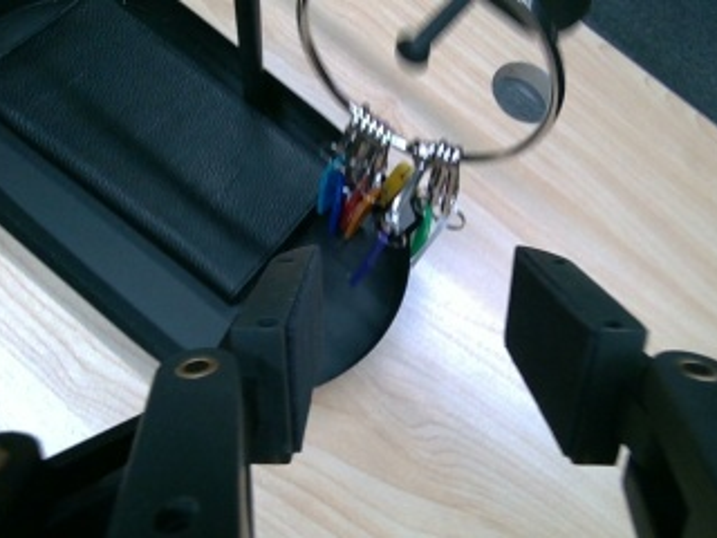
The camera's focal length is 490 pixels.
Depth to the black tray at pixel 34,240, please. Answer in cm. Its depth is about 26.7cm.
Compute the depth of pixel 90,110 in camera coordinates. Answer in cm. 29.0cm from the camera.
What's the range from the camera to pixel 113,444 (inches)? It's about 2.7in away.
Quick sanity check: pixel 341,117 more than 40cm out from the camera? Nope.
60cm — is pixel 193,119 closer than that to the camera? Yep.
